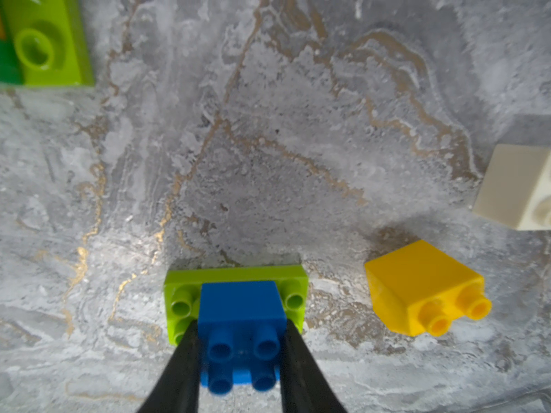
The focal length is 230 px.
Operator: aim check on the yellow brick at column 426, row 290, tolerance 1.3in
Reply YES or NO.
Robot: NO
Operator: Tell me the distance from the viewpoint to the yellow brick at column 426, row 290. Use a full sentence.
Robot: The z-distance from the camera to the yellow brick at column 426, row 290 is 3.7in.
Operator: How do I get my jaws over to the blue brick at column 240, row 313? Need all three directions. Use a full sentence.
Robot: In the end effector's own frame, reaching the blue brick at column 240, row 313 takes a move of 0.1in to the left, 0.7in up and 0.2in back.
